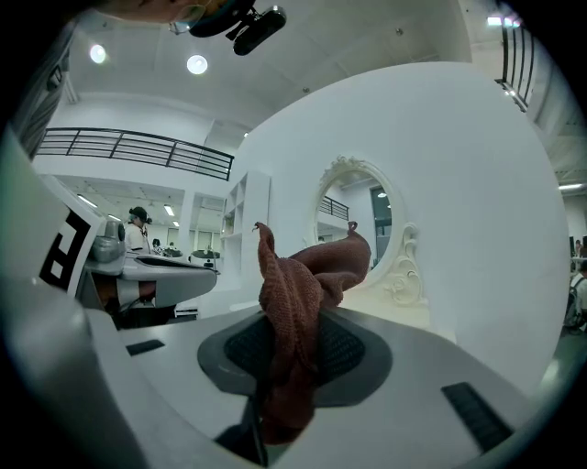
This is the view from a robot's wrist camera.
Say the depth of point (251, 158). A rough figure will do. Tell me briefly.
2.05 m from the camera.
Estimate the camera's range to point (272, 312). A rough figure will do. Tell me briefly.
Somewhere near 0.09 m.
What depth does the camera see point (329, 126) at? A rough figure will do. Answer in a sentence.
It's about 0.84 m away.
